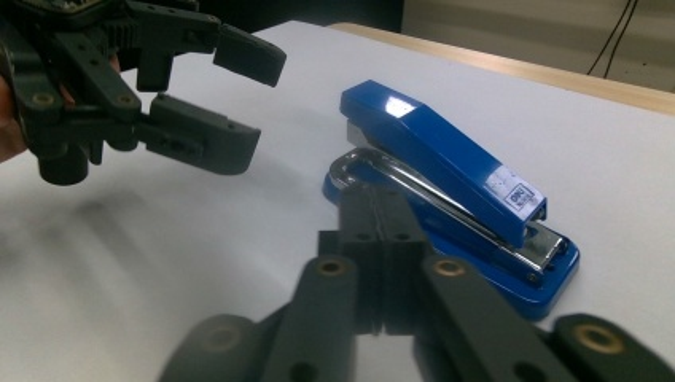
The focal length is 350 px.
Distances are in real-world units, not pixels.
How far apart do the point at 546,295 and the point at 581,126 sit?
173 mm

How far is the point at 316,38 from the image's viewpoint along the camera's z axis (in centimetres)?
45.4

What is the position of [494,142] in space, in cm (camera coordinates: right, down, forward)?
(11.2, -3.5, 24.4)

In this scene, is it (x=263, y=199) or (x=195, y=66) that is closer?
(x=263, y=199)

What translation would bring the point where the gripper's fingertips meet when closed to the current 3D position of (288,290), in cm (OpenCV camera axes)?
(-3.1, 3.8, 4.9)

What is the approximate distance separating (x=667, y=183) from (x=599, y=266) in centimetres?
9.0

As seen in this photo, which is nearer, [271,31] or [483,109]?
[483,109]

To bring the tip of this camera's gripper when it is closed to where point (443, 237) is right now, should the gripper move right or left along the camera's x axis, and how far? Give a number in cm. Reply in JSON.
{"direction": "right", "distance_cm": 4.3}

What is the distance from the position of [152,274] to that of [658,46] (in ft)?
4.81

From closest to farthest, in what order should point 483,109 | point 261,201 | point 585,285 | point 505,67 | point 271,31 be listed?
point 585,285
point 261,201
point 483,109
point 505,67
point 271,31

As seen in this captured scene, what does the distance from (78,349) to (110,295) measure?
2.6cm

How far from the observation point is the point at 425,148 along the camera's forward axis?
6.23 inches

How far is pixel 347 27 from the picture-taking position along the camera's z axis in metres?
0.56

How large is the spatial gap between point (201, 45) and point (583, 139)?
257 millimetres

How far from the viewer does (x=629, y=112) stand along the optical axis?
0.863ft

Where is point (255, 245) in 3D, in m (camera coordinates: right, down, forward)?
(-0.043, 0.029, 0.184)

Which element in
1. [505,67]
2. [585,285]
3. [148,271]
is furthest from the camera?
[505,67]

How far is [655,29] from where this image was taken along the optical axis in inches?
40.72

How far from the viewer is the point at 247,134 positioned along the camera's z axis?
0.430ft

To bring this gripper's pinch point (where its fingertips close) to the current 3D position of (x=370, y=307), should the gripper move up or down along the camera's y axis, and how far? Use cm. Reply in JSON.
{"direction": "down", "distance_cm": 1.7}

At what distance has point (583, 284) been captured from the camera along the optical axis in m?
0.15

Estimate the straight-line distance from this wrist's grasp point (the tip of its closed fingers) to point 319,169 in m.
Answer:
0.12

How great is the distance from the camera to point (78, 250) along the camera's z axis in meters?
0.19

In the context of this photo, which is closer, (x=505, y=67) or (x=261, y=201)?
(x=261, y=201)

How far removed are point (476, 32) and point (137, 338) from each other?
1577 mm

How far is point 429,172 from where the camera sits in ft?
0.53

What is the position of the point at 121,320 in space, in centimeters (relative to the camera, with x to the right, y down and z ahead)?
(-9.6, 5.8, 15.4)
